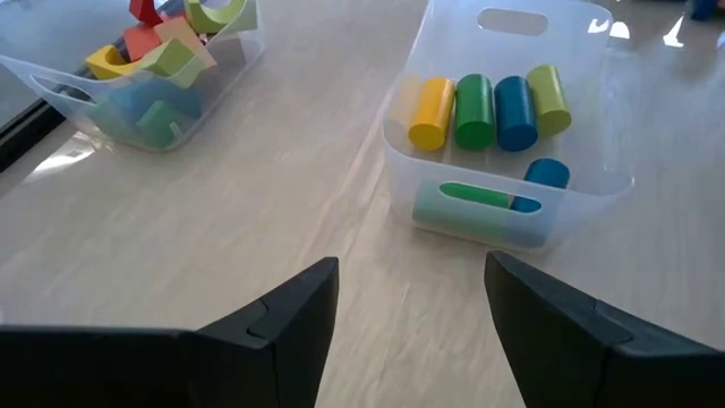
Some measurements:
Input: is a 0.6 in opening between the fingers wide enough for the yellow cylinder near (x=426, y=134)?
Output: no
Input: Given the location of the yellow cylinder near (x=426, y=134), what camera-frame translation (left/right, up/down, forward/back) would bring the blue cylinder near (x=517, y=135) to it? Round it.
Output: 3 in to the left, 0 in up, 0 in forward
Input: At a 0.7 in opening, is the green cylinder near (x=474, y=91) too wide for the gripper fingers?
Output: yes
